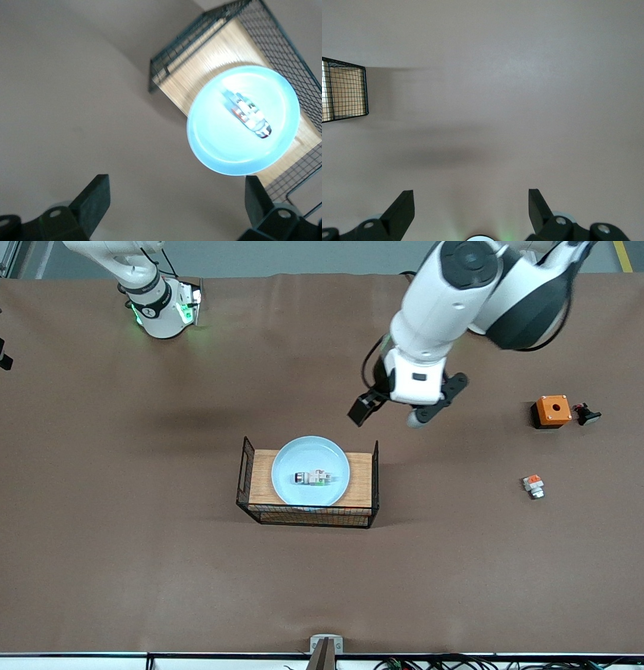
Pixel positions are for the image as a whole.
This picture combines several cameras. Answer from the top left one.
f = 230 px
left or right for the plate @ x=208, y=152 Right, that's it.
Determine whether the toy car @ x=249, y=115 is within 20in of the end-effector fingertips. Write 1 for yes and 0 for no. 1
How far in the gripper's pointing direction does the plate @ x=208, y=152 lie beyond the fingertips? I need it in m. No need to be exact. Still 0.22m.
